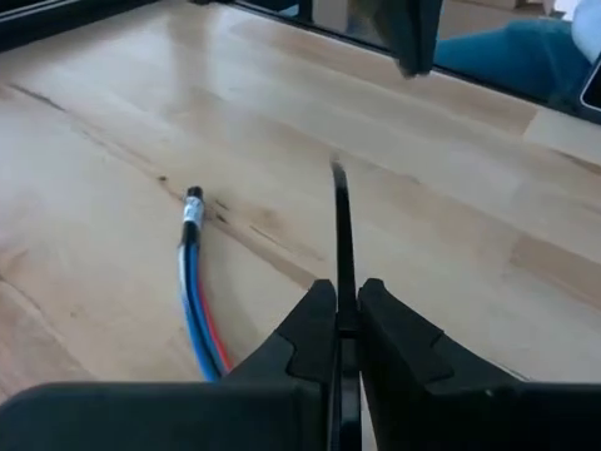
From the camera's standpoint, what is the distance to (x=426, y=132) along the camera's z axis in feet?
0.879

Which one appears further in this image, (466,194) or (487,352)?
(466,194)

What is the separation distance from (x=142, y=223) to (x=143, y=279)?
3.6 centimetres

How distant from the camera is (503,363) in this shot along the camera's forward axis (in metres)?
0.156

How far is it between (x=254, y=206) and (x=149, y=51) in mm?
214

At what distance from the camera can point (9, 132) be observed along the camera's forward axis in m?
0.261

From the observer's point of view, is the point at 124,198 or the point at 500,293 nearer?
the point at 500,293

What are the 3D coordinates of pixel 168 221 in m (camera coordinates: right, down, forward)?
(-0.067, -0.002, 0.208)

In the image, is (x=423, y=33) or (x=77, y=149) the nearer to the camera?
(x=423, y=33)

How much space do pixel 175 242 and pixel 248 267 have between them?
0.039 metres

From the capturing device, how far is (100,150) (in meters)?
0.249

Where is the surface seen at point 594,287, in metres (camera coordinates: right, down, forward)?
(0.136, 0.029, 0.182)

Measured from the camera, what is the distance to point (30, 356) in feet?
0.515

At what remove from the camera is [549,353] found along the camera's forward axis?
6.25 inches

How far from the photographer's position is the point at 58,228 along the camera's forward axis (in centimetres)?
20.4

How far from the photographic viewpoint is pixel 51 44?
35.3 centimetres

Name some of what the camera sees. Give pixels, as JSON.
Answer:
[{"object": "thin black ziptie", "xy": [341, 238]}]

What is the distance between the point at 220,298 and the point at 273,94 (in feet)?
0.583
